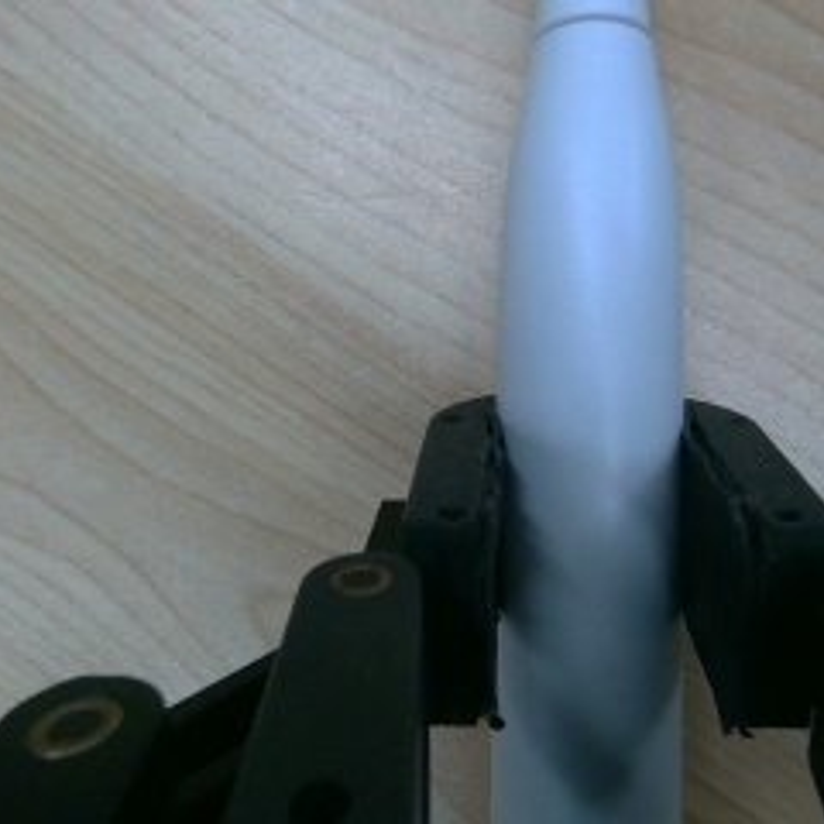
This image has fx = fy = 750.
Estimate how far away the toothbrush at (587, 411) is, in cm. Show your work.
Actual size: about 2.1 cm
Edge pixels: (499, 411), (681, 412)
Apparent size = sqrt((681 - 499)^2 + (412 - 411)^2) = 182 px
Distance from the camera = focal length * actual size / apparent size = 750 * 2.1 / 182 = 8.7 cm
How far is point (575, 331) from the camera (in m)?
0.084
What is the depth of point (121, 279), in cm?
11.5
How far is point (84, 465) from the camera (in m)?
0.115
